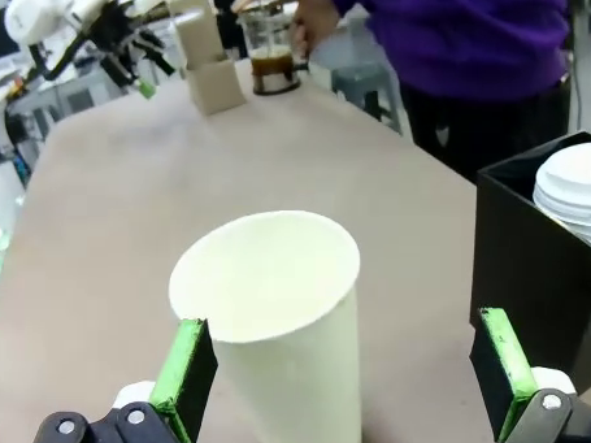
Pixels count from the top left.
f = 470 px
Prompt: From where this photo was taken, how far away is the cup at (282, 339)? Write numbers in words.
Response: Seven inches

Prompt: Of the black box at (551, 273) and pixel (433, 66), which sits deeper in the scene?
Response: Pixel (433, 66)

Prompt: Give me the depth of pixel (433, 354). Write numbers in words.
Response: Fourteen inches

